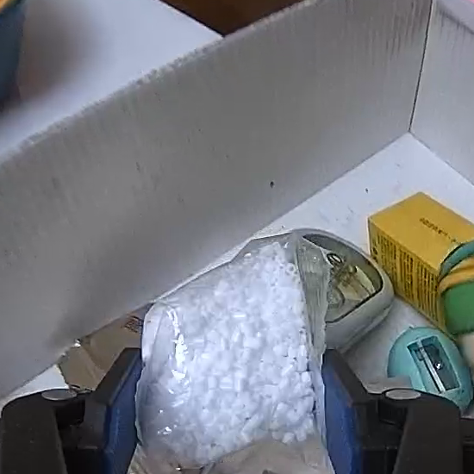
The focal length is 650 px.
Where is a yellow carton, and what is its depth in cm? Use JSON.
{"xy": [419, 247], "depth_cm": 24.1}
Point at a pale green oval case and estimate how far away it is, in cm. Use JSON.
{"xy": [358, 290], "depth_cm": 25.7}
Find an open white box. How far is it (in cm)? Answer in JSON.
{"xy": [150, 171], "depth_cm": 23.3}
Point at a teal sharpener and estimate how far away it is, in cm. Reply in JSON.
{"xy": [430, 369], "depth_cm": 23.4}
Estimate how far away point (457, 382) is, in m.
0.228
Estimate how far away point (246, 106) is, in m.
0.245
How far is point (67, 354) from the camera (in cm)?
24.7
